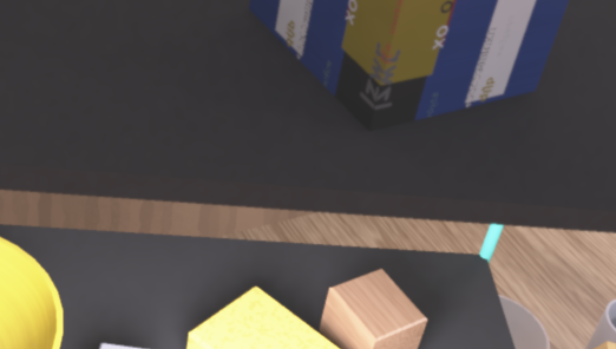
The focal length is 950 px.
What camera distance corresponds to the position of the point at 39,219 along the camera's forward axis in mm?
982

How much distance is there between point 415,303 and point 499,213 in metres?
0.391

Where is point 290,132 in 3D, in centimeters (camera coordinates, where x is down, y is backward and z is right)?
(-1.3, -28.3, -0.5)

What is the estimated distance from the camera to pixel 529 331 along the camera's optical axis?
3.455 feet

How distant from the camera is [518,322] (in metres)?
1.063

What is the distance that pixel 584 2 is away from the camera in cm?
39.0

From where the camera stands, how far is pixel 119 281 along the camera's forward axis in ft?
2.077

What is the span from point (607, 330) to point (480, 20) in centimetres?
74.9

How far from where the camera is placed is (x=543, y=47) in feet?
1.022

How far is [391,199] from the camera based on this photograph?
0.886 feet

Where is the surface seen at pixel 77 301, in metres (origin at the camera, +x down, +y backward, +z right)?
(0.080, -0.614, -0.145)

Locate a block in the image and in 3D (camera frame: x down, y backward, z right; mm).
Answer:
[373,323], at (91, -581, 40)

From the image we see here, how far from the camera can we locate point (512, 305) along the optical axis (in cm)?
106.5
